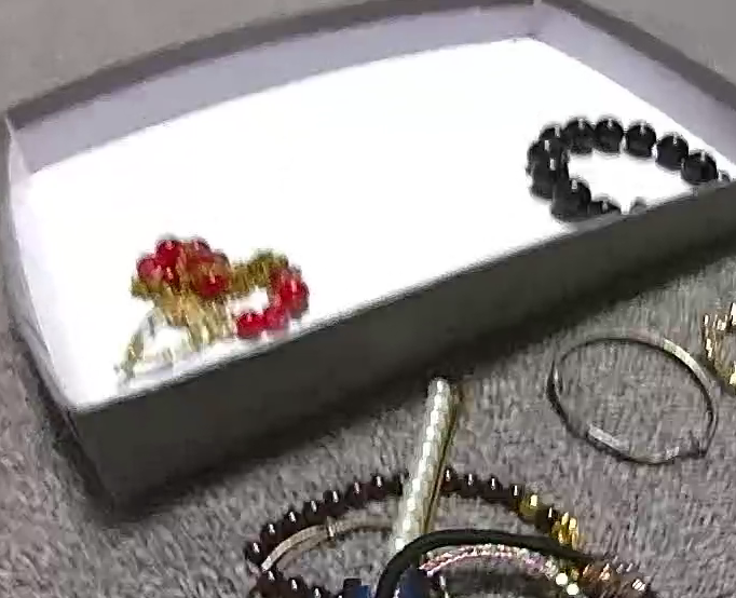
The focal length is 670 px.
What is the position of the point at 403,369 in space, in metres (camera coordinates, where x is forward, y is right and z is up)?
(0.172, 0.009, -0.018)

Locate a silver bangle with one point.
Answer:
[631,402]

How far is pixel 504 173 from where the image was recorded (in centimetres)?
25.3

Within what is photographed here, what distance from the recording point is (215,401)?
0.142 m

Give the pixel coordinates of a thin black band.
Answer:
(474, 537)

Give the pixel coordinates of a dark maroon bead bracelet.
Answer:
(300, 515)

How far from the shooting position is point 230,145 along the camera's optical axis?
10.57 inches

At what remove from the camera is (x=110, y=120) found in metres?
0.272

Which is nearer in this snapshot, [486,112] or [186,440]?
[186,440]

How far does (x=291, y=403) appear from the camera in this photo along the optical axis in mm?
157

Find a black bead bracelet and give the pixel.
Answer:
(607, 132)

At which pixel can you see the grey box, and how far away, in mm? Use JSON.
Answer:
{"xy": [281, 412], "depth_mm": 157}

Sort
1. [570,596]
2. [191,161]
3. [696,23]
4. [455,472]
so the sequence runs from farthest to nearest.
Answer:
[696,23], [191,161], [455,472], [570,596]

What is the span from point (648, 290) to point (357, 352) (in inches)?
4.17

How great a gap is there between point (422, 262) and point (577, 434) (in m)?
0.077

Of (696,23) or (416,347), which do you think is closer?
(416,347)

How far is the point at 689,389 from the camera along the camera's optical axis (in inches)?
6.80

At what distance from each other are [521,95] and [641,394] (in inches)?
7.18

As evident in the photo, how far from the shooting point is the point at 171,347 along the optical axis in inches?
7.15

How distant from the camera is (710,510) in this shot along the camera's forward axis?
0.142 metres

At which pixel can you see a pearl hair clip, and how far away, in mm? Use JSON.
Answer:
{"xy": [428, 466], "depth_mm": 154}

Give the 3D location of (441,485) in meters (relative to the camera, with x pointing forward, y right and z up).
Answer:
(0.152, 0.018, -0.044)

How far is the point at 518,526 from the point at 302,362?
6.2 centimetres
